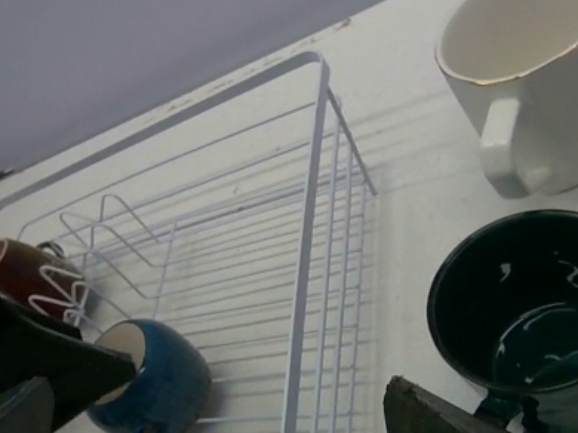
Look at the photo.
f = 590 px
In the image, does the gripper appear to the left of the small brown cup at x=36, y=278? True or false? false
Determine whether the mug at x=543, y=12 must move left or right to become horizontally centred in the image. left
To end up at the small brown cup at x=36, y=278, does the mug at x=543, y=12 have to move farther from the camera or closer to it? farther
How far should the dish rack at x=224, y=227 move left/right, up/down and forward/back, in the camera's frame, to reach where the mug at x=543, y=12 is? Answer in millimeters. 169 millimeters to the right, 87 millimeters up, 228 millimeters back
